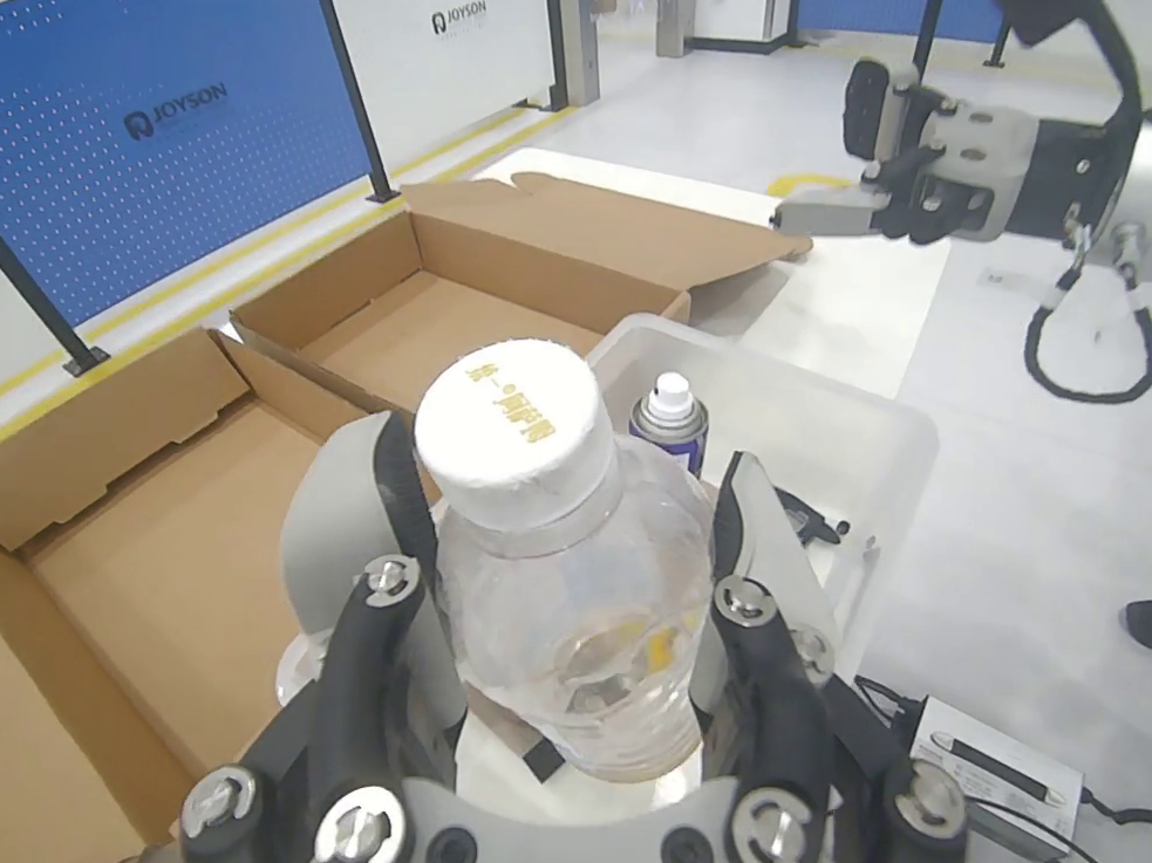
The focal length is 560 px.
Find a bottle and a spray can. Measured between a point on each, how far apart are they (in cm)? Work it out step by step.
Bottle: pixel (572, 587), depth ≈ 10.9 cm
Spray can: pixel (670, 419), depth ≈ 29.8 cm
Offset across the image ≈ 7.0 cm
Depth offset = 29.8 - 10.9 = 18.9 cm
Straight-line distance = sqrt(offset across the image^2 + depth offset^2) = sqrt(7.0^2 + 18.9^2) = 20.2 cm
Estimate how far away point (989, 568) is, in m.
1.12
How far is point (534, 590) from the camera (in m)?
0.11
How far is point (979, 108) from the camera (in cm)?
28.0
